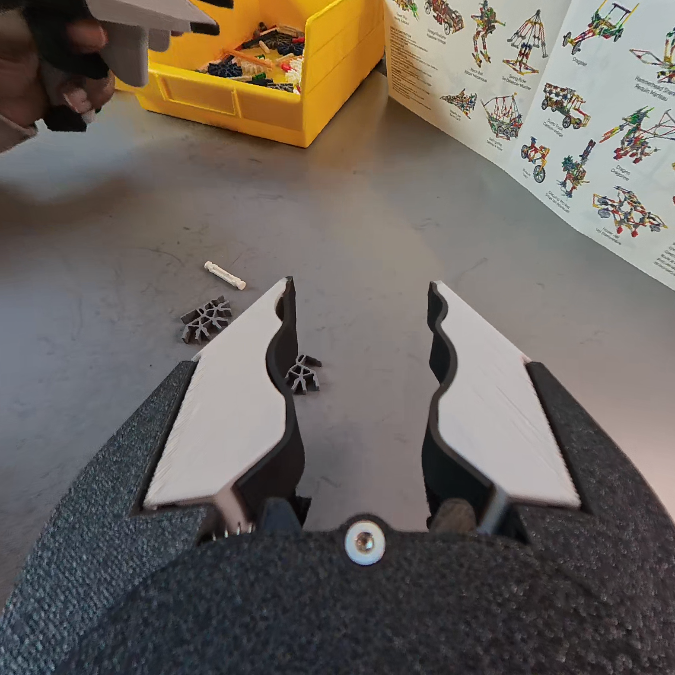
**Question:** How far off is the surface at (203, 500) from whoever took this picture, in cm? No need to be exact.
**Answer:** 7 centimeters

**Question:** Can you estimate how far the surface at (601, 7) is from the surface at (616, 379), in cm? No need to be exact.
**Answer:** 24 centimeters

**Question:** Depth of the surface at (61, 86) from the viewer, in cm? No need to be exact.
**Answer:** 25 centimeters

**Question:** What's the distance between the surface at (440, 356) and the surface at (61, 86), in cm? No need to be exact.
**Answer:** 32 centimeters

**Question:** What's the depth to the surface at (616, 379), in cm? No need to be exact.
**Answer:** 20 centimeters

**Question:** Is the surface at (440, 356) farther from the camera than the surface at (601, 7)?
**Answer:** no

